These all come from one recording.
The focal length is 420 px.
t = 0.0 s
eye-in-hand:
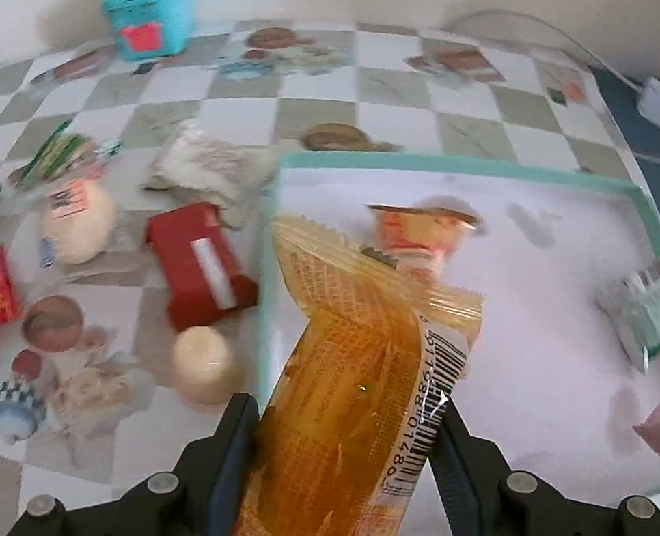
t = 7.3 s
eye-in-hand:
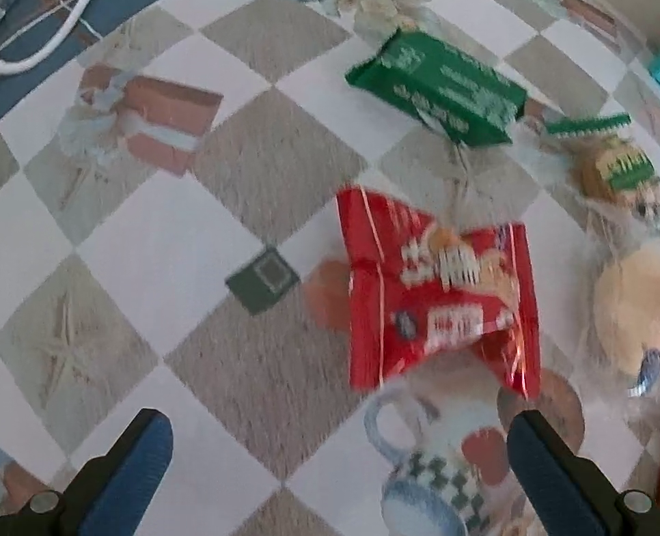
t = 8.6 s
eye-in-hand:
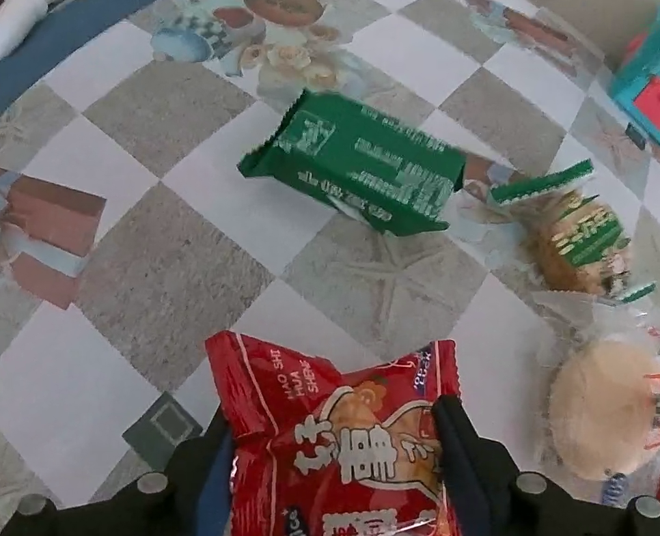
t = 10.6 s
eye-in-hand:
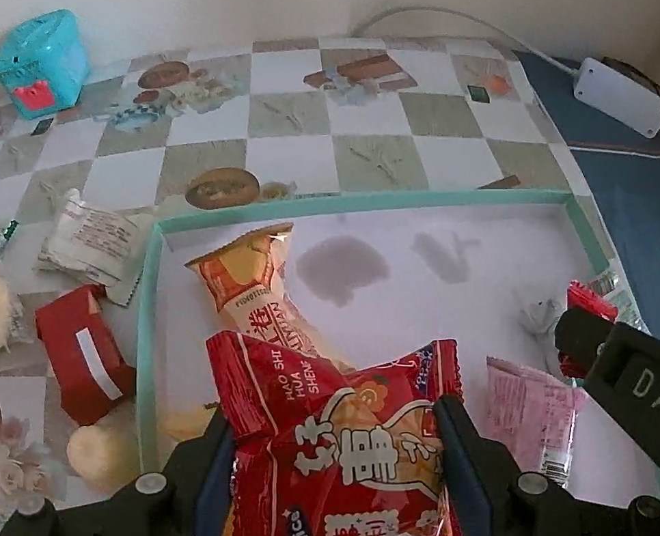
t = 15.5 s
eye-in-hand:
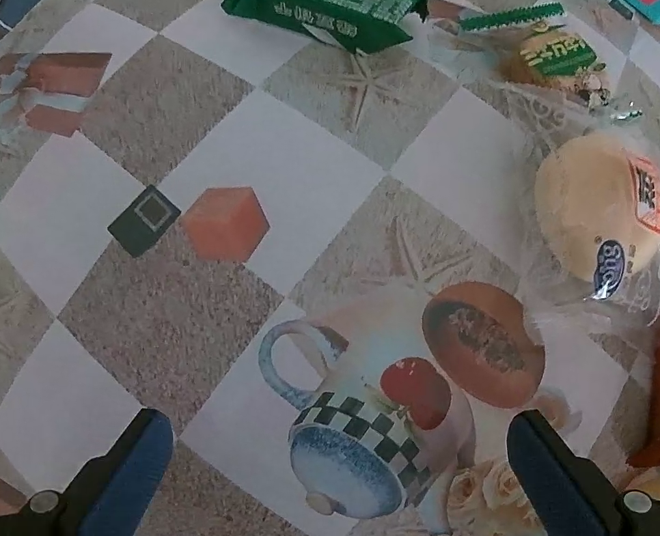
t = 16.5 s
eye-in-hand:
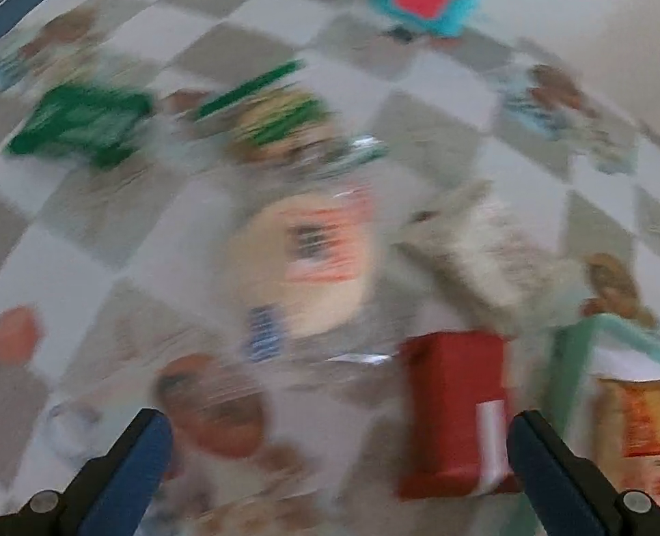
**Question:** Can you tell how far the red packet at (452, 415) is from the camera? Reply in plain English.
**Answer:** 6.0 in, roughly.

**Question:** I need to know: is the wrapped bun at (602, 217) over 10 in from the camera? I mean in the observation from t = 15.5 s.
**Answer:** No.

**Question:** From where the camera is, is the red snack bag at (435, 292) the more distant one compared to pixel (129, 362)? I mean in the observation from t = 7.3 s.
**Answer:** No.

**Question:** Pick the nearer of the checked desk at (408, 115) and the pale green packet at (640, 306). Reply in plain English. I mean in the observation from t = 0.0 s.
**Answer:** The pale green packet, by the look of it.

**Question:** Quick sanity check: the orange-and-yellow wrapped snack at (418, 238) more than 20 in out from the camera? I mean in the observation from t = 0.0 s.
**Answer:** No.

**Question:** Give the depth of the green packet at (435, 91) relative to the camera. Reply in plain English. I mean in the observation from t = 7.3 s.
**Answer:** Roughly 6.9 in from the viewpoint.

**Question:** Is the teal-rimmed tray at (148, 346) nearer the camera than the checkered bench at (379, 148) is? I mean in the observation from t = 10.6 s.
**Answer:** Yes.

